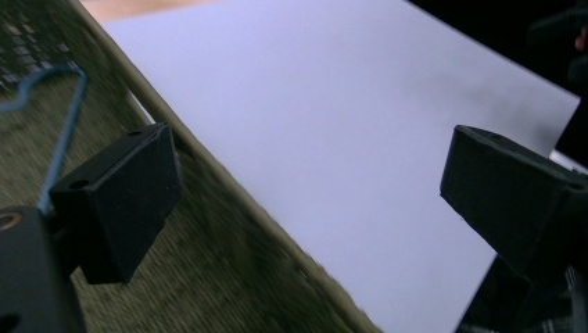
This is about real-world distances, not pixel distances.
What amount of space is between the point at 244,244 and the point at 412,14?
0.625 m

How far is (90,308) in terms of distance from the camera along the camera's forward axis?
0.625 ft

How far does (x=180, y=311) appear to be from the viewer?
0.201 metres

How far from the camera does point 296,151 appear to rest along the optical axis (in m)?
0.313

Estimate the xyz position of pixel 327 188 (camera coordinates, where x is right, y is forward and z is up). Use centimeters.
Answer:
(3.3, 29.2, -2.1)

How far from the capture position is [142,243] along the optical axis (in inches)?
2.84

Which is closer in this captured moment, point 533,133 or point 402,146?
point 402,146

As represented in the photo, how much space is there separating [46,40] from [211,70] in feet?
0.520

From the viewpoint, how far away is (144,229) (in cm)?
7.3

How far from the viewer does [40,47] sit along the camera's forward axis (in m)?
0.290

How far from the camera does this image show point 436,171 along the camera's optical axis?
0.339 m

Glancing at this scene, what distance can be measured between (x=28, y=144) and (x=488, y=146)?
32.4cm

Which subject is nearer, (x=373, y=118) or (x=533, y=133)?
(x=373, y=118)

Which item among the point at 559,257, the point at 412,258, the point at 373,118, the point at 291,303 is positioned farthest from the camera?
the point at 373,118

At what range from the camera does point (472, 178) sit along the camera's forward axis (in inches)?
3.23

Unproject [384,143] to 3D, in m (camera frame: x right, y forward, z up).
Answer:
(0.105, 0.349, 0.027)

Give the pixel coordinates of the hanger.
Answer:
(70, 121)

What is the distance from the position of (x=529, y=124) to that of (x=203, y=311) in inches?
19.72
